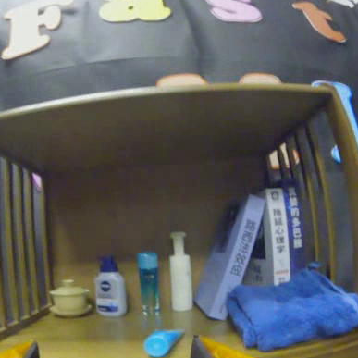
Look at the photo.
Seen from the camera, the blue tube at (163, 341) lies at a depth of thirty-four centimetres.
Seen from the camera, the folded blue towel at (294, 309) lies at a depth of thirty-four centimetres.
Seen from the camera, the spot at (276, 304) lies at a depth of thirty-seven centimetres.
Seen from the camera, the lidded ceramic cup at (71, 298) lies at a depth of fifty-three centimetres.
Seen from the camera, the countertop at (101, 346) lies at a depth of thirty-six centimetres.
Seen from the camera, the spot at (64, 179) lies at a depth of seventy centimetres.
